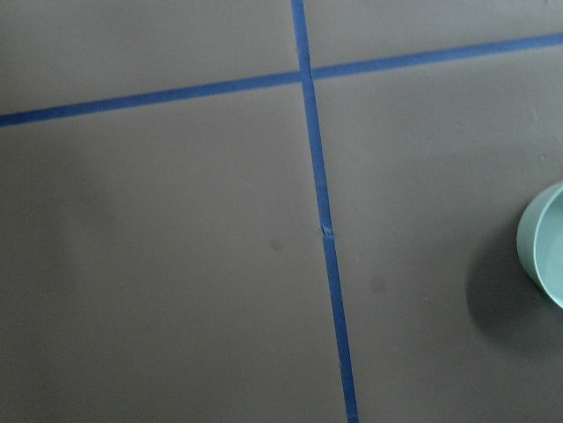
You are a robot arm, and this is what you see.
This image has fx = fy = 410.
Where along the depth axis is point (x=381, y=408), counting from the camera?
14.0 in
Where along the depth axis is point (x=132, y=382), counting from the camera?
14.0 in
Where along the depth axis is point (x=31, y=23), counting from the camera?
13.2 in
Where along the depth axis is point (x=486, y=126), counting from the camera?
13.3 in
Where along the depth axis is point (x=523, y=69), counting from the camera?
13.2 in
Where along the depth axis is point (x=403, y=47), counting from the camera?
13.2 in
